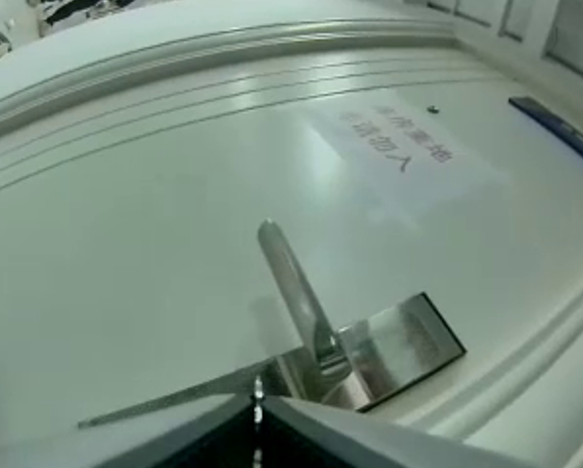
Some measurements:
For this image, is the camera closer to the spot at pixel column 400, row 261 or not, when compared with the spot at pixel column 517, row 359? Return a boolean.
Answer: false
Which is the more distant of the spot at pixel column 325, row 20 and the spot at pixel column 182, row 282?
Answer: the spot at pixel column 325, row 20
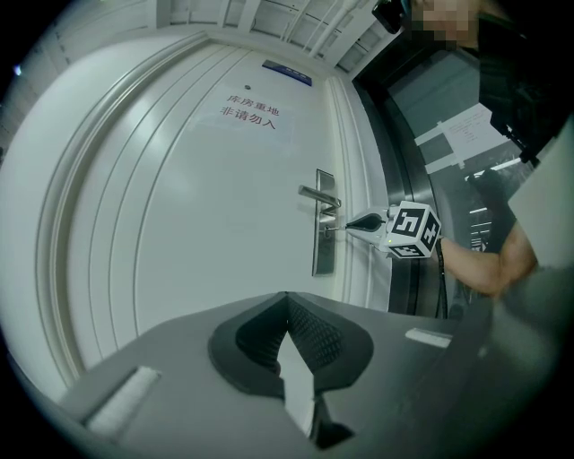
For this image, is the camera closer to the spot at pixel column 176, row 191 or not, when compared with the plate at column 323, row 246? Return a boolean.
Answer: true
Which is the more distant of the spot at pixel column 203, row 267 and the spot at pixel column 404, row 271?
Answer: the spot at pixel column 404, row 271
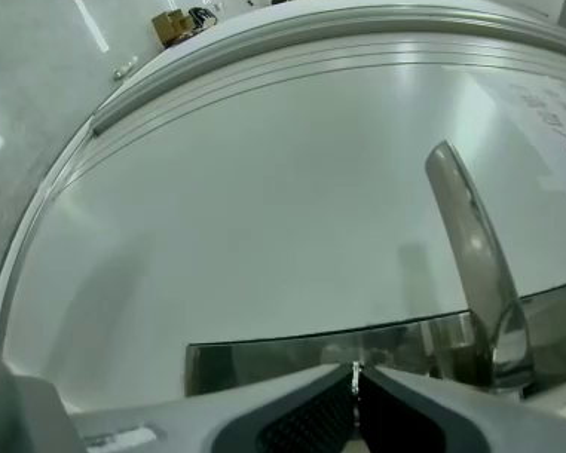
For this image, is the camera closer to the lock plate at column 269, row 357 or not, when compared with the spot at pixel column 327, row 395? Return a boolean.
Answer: false
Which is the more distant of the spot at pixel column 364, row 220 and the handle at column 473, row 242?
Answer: the spot at pixel column 364, row 220
